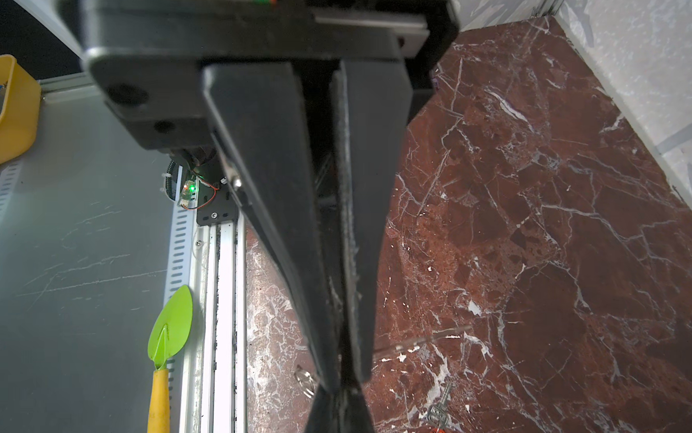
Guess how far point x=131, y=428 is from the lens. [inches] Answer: 13.3 inches or so.
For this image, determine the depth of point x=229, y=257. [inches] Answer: Its depth is about 16.9 inches.
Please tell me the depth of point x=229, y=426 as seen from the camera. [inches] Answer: Estimated at 13.3 inches.
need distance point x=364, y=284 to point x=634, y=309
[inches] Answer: Estimated: 20.1 inches.
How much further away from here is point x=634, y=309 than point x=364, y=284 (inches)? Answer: By about 12.2 inches.
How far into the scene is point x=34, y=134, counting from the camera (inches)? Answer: That's 21.0 inches.
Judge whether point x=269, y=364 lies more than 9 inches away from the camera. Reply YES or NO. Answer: YES.
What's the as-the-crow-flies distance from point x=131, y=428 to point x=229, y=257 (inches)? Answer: I get 9.6 inches.
